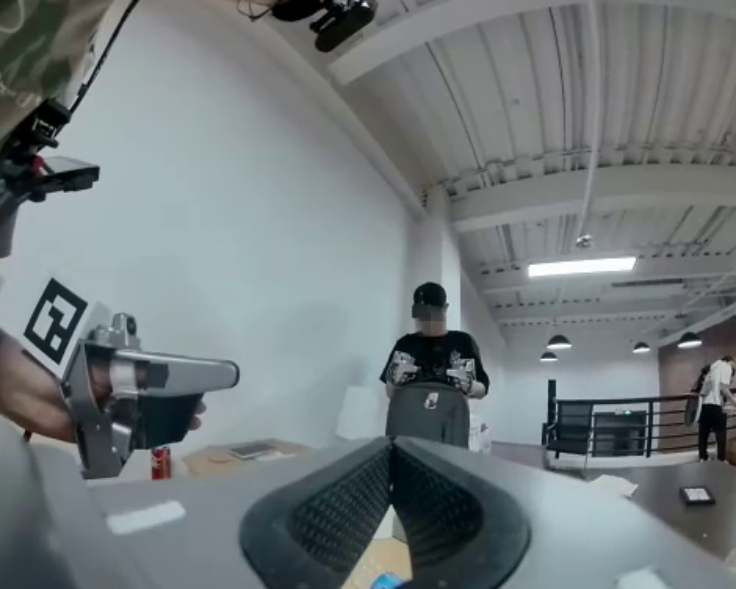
[INFO] the surface at <436, 140> depth estimate: 177 centimeters.
[INFO] the surface at <285, 298> vs the surface at <220, 455> nearer: The surface at <220, 455>.
[INFO] the surface at <406, 284> depth from viewpoint: 185 centimeters.
[INFO] depth of the surface at <301, 387>: 95 centimeters.
